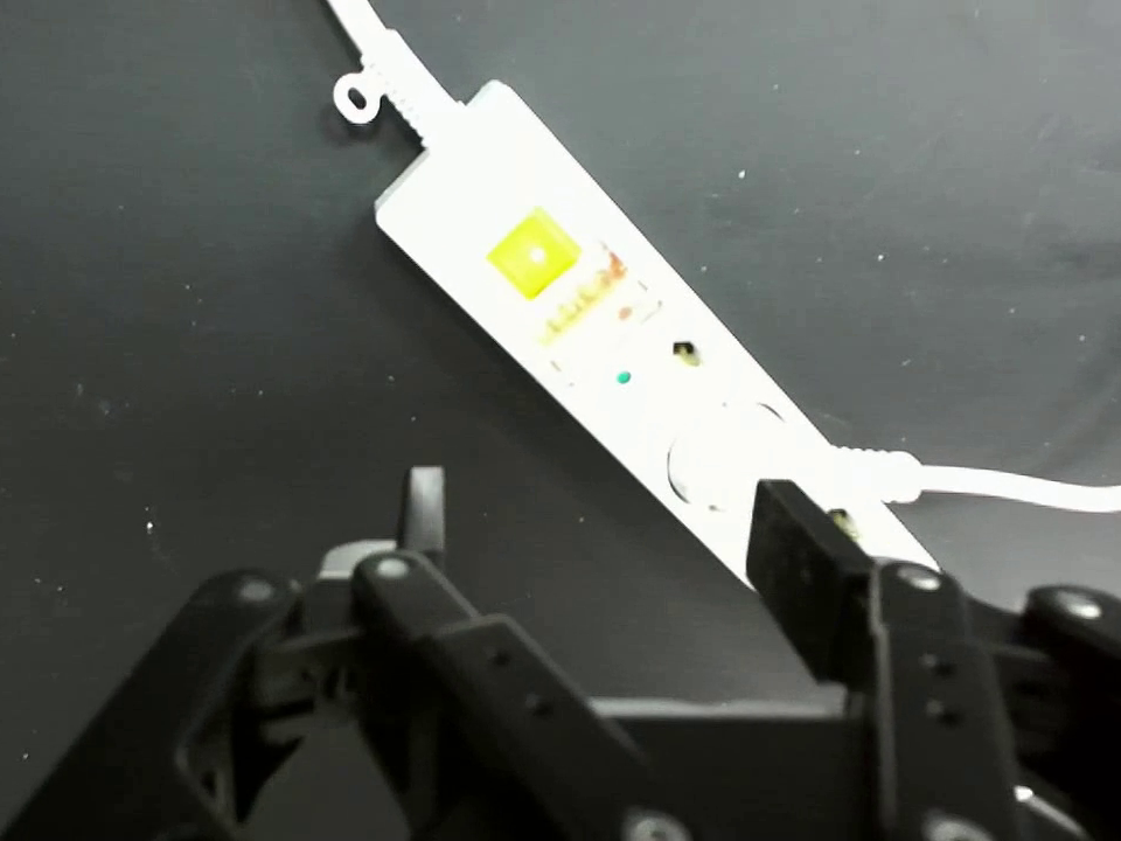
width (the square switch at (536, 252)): 0.023 meters
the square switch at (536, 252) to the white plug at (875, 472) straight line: 0.125 meters
